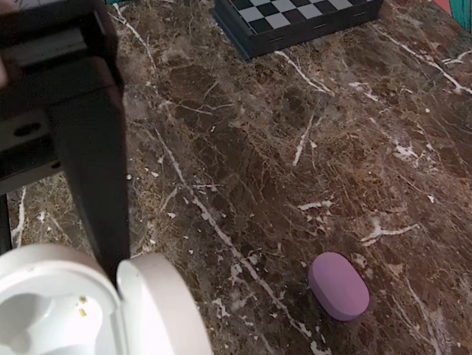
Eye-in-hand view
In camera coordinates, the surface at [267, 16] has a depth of 55.1 cm.
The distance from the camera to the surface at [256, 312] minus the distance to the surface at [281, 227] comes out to -5.5 cm.
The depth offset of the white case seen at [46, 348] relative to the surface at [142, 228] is -29.3 cm.
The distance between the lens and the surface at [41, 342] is 9.4 cm.
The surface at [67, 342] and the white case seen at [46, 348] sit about 0.5 cm from each other.
